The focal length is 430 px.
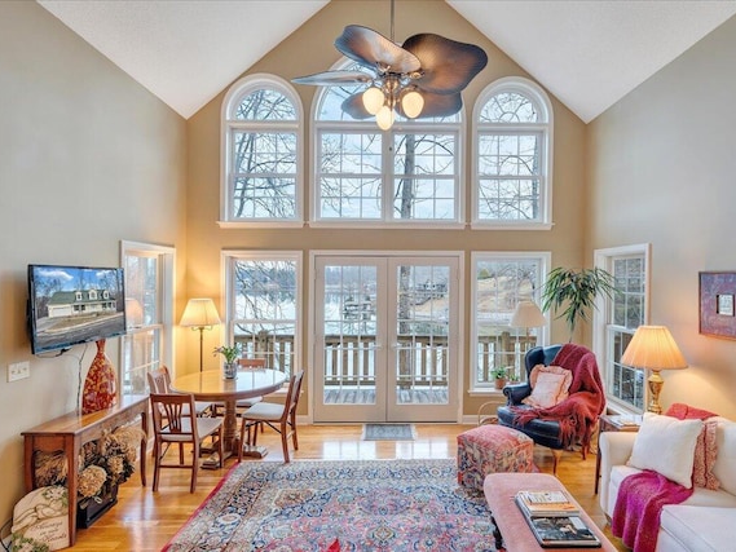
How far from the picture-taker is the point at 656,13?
10.6ft

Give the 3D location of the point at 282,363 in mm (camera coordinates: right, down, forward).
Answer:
(-1039, 1079, 5275)

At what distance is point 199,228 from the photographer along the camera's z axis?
5192mm

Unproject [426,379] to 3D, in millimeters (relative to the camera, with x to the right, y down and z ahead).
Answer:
(713, 1256, 5152)

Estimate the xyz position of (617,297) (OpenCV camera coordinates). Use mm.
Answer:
(2685, 236, 4476)

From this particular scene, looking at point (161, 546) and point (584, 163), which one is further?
point (584, 163)

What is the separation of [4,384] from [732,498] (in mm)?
4492

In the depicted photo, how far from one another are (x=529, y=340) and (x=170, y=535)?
4130mm

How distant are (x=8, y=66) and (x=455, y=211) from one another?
13.5 ft

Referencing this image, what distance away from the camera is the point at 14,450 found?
287 cm

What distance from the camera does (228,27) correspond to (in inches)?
169

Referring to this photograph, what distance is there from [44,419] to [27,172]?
5.62 feet

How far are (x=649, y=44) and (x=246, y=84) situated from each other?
4.21 meters

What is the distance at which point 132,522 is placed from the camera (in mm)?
3175

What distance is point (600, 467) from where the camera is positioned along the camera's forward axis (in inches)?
132

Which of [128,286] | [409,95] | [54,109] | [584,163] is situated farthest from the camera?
[584,163]

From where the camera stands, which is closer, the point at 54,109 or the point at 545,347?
the point at 54,109

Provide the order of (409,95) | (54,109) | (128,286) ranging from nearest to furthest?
1. (409,95)
2. (54,109)
3. (128,286)

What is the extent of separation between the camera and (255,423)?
4.23 m

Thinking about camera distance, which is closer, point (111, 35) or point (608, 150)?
point (111, 35)

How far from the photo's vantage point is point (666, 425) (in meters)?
2.70

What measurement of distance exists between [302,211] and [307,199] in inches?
6.0

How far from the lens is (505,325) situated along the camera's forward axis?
16.9 feet
